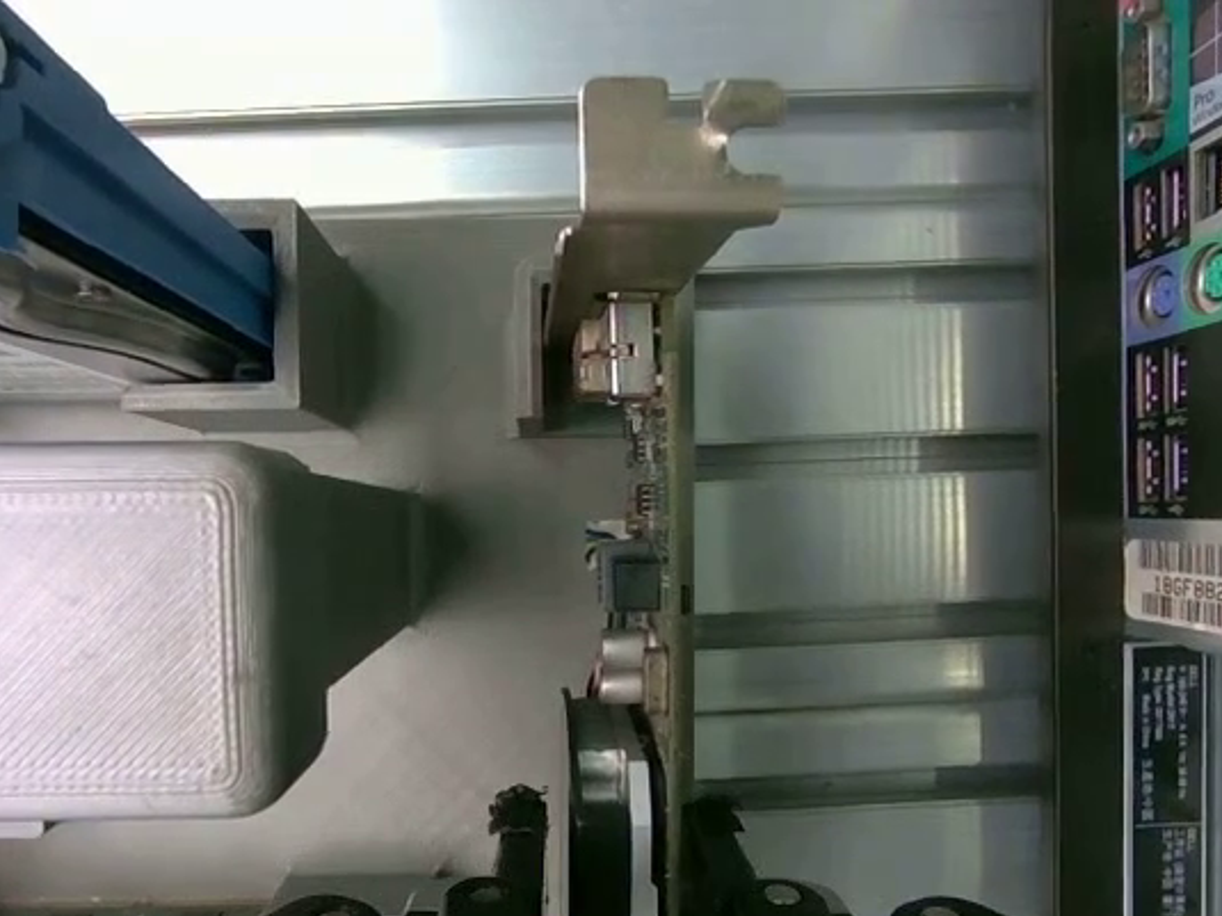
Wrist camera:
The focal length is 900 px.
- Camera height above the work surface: 20.7 cm.
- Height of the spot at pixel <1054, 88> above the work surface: 1.5 cm.
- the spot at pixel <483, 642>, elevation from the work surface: 0.0 cm.
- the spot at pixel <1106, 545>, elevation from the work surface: 1.6 cm.
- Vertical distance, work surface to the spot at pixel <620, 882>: 8.1 cm.
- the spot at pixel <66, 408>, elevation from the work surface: 0.0 cm.
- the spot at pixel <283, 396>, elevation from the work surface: 3.9 cm.
